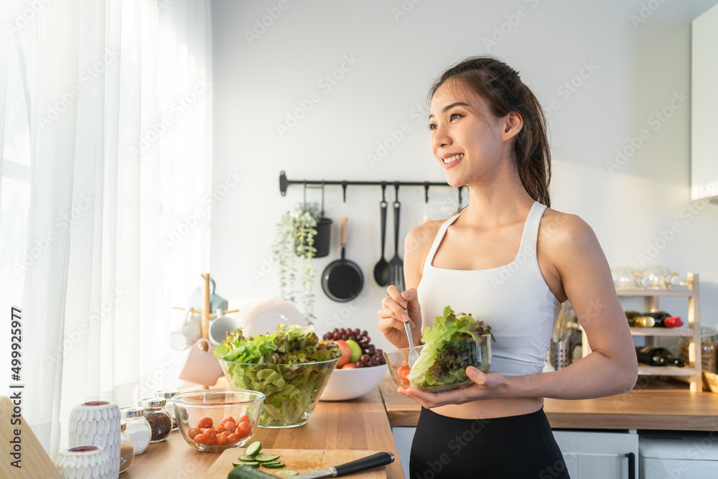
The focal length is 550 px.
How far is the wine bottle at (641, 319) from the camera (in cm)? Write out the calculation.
Edges: (626, 318), (654, 320)
Real span ≈ 10.4 cm
Span in the image = √((654 − 626)² + (320 − 318)²) = 28 px
Depth = focal length × real span ÷ span in the image = 550 × 10.4 ÷ 28 = 204.3 cm
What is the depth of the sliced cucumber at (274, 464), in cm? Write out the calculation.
Edges: (261, 465), (285, 463)
Real span ≈ 3.8 cm
Span in the image = √((285 − 261)² + (465 − 463)²) = 24 px
Depth = focal length × real span ÷ span in the image = 550 × 3.8 ÷ 24 = 87.1 cm
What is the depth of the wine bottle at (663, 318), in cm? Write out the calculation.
Edges: (644, 315), (679, 316)
Real span ≈ 13.1 cm
Span in the image = √((679 − 644)² + (316 − 315)²) = 35 px
Depth = focal length × real span ÷ span in the image = 550 × 13.1 ÷ 35 = 205.9 cm
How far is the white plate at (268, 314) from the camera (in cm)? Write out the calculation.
Edges: (231, 316), (297, 308)
Real span ≈ 21.6 cm
Span in the image = √((297 − 231)² + (316 − 308)²) = 66 px
Depth = focal length × real span ÷ span in the image = 550 × 21.6 ÷ 66 = 180.0 cm
